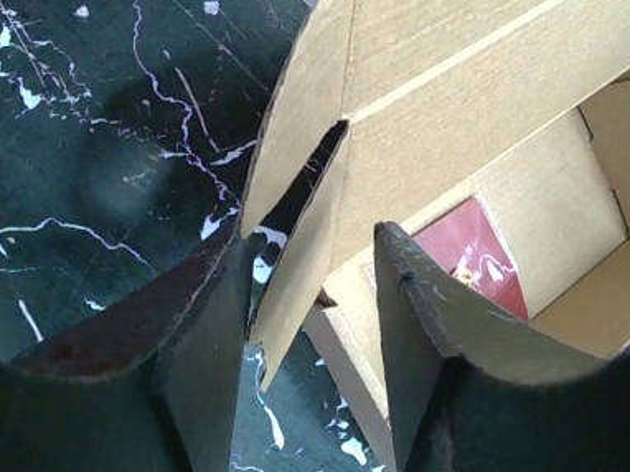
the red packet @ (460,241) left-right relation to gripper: Right
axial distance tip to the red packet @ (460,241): 8 cm
